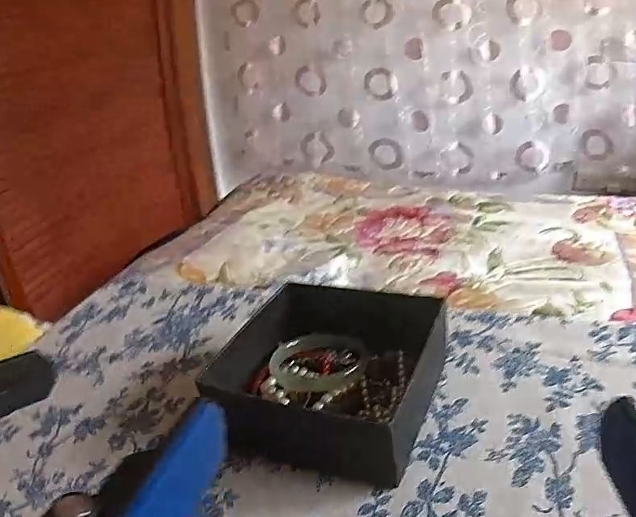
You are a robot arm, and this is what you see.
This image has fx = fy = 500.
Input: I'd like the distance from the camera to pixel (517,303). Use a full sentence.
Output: Pixel (517,303) has a depth from the camera of 89.7 centimetres.
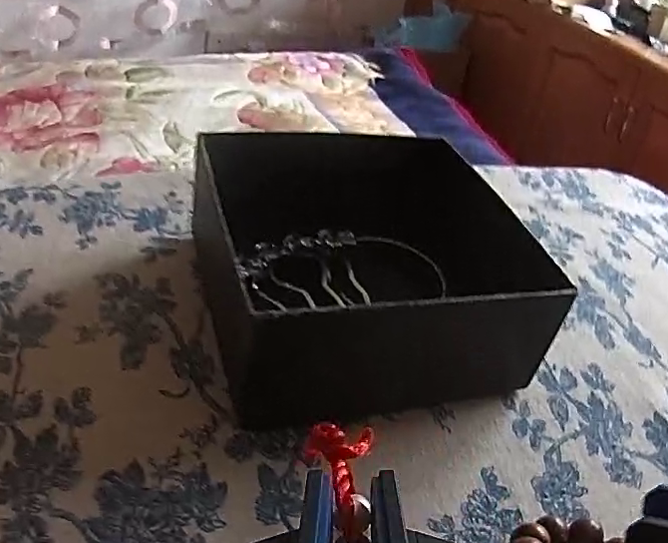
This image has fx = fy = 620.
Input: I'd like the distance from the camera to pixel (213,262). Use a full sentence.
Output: Pixel (213,262) has a depth from the camera of 23.9 centimetres.
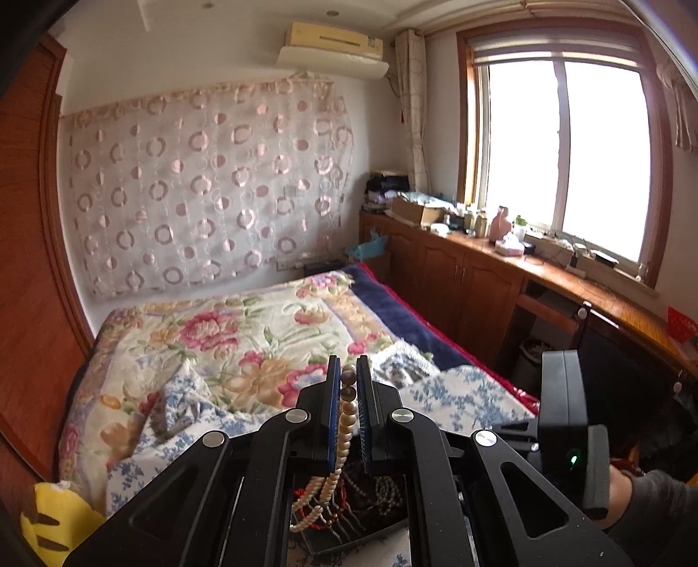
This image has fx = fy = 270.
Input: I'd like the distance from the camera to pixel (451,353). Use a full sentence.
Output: Pixel (451,353) has a depth from the camera of 93.5 centimetres.
